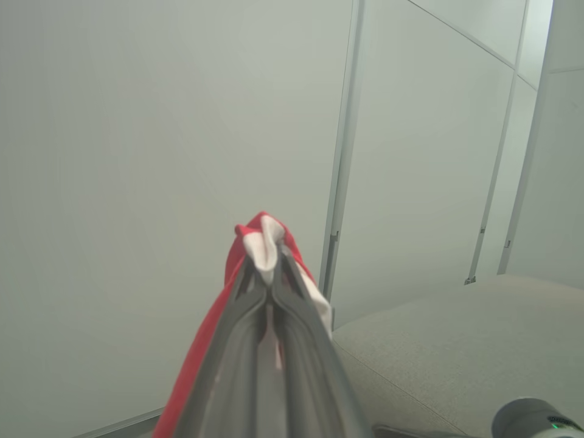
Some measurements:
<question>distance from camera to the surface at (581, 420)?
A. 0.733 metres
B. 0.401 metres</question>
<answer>B</answer>
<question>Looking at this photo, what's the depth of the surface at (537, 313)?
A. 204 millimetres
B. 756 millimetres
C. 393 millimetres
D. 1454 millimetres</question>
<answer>B</answer>
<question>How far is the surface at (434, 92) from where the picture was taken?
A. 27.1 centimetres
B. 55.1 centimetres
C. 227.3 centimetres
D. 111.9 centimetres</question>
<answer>D</answer>
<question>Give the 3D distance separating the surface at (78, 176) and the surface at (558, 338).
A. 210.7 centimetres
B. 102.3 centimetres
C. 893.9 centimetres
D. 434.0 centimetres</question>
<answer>B</answer>
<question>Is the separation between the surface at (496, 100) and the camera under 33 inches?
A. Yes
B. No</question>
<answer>B</answer>
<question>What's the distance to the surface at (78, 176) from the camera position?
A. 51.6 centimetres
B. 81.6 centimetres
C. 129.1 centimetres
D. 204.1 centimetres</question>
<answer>A</answer>
